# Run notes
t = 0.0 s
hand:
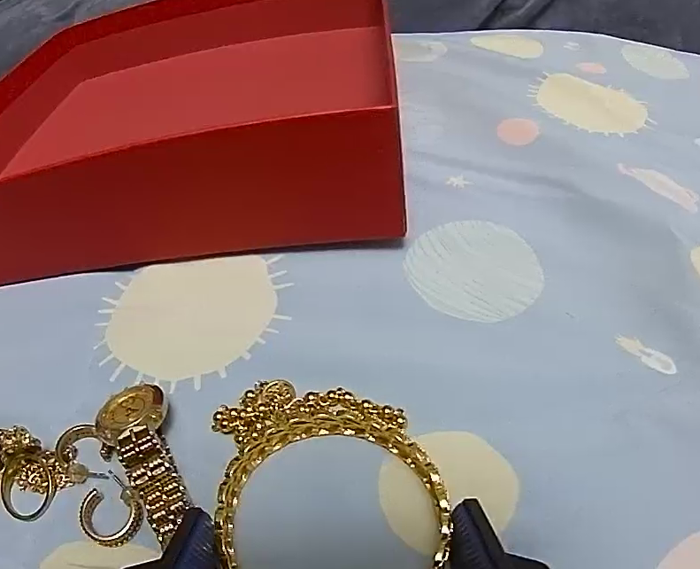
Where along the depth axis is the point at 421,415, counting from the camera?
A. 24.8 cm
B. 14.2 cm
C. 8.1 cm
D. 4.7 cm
B.
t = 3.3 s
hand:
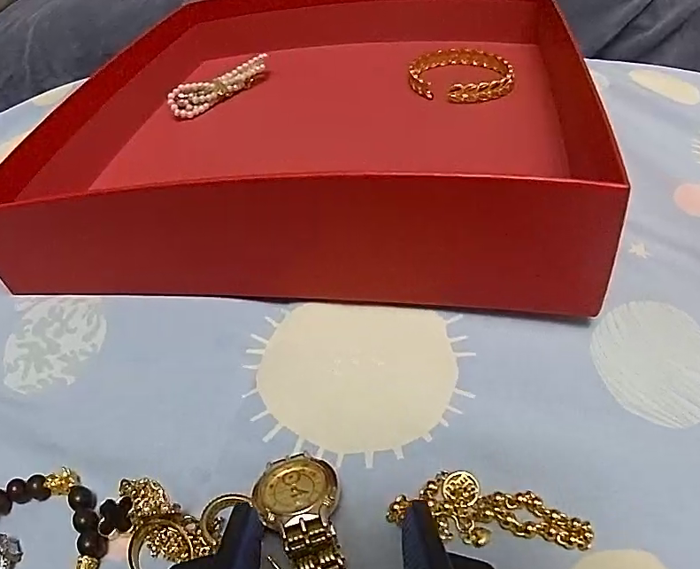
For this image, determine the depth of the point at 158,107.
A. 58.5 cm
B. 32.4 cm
B.
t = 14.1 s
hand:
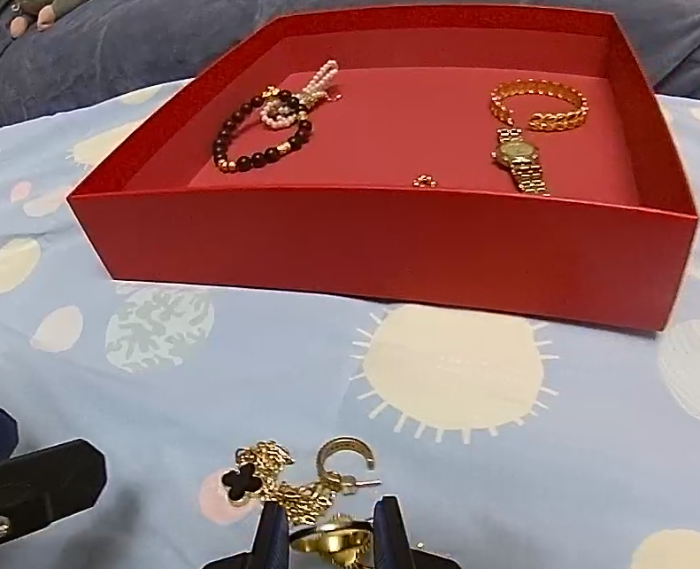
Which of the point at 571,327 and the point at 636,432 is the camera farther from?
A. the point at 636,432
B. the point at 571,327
B.
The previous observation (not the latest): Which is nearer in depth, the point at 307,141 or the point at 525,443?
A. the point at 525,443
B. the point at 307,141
A.
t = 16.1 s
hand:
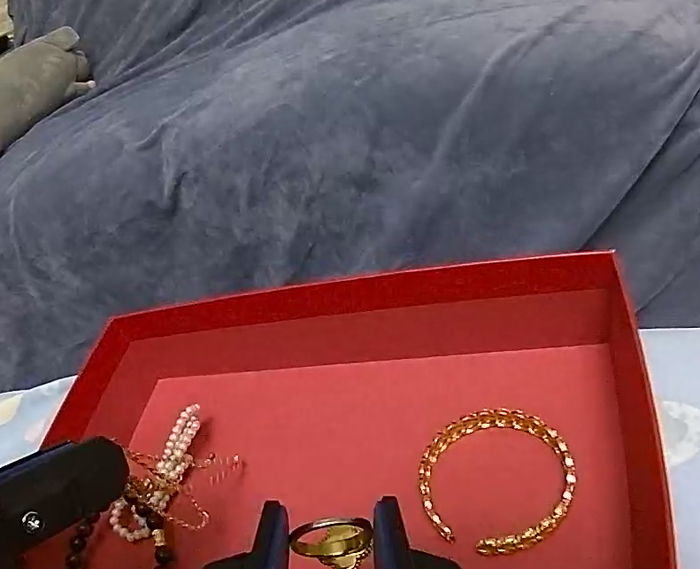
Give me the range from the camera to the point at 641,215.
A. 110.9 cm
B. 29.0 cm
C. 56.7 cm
C.
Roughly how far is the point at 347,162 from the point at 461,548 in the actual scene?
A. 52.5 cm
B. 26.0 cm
A.
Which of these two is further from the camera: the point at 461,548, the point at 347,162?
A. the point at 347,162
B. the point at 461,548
A.
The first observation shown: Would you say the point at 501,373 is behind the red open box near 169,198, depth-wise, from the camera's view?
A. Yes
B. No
B.
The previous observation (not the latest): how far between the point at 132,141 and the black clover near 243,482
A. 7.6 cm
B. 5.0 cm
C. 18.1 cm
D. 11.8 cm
C.
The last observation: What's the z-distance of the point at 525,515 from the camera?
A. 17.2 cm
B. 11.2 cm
A.
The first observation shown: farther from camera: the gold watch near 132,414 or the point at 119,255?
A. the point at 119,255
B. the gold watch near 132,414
A.
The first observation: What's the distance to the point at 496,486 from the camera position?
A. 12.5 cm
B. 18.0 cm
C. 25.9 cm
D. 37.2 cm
A.
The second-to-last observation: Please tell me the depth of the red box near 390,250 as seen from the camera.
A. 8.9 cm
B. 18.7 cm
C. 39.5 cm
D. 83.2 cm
B.
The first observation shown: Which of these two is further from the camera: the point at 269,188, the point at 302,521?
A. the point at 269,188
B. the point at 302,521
A.
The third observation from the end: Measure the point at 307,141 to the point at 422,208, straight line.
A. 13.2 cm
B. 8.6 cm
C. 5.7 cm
A.
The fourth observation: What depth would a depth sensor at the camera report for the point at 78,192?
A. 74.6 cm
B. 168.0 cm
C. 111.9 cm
A.
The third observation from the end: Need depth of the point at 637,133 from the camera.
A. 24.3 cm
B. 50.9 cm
A.
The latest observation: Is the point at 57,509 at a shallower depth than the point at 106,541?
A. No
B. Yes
B.
